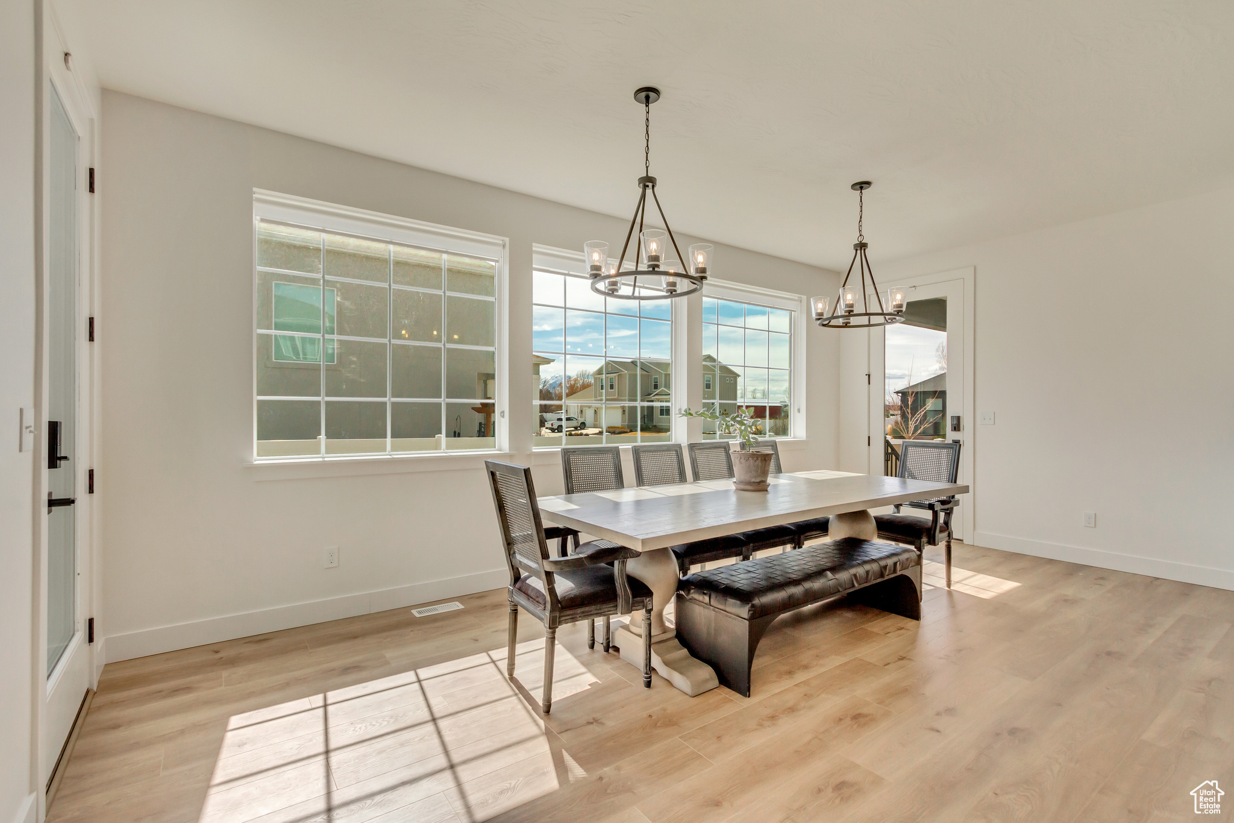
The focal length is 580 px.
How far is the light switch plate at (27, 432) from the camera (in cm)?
155.4
